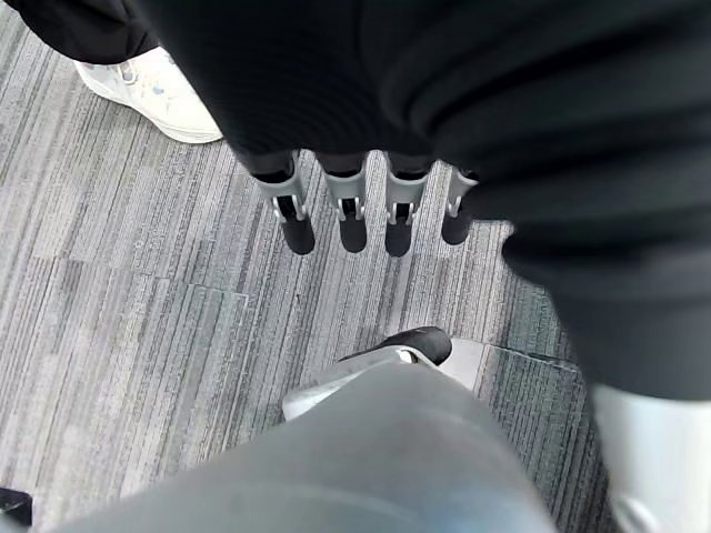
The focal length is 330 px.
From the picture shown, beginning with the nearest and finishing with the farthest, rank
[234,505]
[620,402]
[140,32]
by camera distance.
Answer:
[620,402], [234,505], [140,32]

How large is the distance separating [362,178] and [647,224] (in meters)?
0.103

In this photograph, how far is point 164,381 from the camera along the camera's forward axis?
520mm

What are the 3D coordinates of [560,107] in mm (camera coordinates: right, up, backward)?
(28, 24, -49)

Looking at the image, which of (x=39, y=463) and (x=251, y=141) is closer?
(x=251, y=141)

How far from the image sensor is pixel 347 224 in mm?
163

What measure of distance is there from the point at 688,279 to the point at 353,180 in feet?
0.356

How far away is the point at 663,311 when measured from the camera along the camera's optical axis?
0.176 ft

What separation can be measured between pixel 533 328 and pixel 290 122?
1.642 feet

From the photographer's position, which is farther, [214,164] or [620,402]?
[214,164]

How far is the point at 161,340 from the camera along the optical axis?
1.717ft

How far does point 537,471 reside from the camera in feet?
1.530

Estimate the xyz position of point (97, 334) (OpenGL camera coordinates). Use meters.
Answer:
(-0.422, -0.091, -0.531)

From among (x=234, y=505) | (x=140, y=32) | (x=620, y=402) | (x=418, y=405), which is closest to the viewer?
(x=620, y=402)

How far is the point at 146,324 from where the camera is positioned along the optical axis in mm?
526

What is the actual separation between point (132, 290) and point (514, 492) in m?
0.586

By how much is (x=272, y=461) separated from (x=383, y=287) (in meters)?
0.397

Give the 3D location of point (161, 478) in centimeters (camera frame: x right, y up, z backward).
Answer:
(-30.9, -30.5, -51.0)

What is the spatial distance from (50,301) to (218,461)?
60.7 centimetres

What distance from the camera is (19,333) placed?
1.774ft

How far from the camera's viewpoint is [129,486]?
0.511 m

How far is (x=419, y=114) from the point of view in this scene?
2.49 inches

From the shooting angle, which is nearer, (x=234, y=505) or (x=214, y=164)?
(x=234, y=505)
